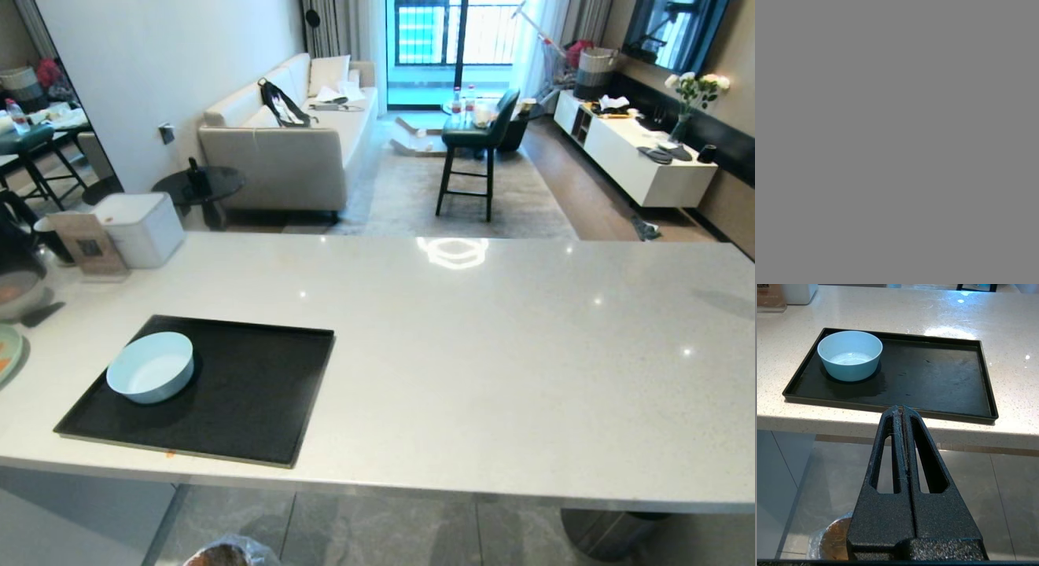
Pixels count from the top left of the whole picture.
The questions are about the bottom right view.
### In terms of depth, which comes first from the camera: the trash bin at (831,538) or the black tray at (940,378)?
The black tray

### I need to know which is nearer the camera, the pale-blue dish at (850,355) or pixel (770,533).
The pale-blue dish at (850,355)

### How far off is pixel (799,310) from whoever took this picture?
68.1 cm

